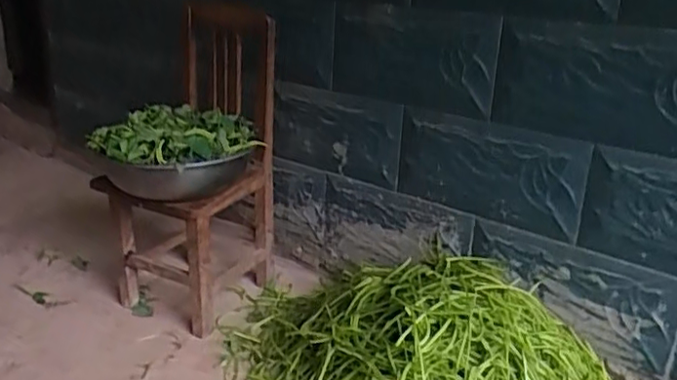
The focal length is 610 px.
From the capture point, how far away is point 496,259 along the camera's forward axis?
3.944 ft

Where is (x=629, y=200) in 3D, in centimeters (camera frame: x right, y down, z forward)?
(49.3, 1.7, 103.8)

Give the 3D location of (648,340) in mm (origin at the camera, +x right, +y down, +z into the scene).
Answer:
(534, 260, 1057)

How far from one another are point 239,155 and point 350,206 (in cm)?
35.7

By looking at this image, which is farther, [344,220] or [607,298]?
[344,220]

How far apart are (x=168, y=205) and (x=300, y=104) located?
44.4cm

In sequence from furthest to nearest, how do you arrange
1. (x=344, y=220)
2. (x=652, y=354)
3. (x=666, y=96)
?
1. (x=344, y=220)
2. (x=652, y=354)
3. (x=666, y=96)

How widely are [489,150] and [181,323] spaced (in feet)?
2.593

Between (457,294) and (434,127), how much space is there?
343 millimetres

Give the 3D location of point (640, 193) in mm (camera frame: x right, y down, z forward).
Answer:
(499, 6, 1014)

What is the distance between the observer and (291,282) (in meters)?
1.634

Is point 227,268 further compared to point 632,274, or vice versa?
point 227,268

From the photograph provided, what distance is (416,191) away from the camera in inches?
51.72

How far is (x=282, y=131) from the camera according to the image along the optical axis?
5.116 feet

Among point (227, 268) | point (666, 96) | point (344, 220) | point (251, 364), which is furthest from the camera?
point (227, 268)

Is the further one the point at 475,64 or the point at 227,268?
the point at 227,268

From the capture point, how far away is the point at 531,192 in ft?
3.718

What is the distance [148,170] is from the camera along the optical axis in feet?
3.804

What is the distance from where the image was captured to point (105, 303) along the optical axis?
149.1cm

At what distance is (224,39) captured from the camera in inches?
56.76

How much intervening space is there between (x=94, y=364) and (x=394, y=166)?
758 millimetres

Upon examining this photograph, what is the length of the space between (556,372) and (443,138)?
1.549 ft

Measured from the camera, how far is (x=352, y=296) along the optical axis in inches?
47.70
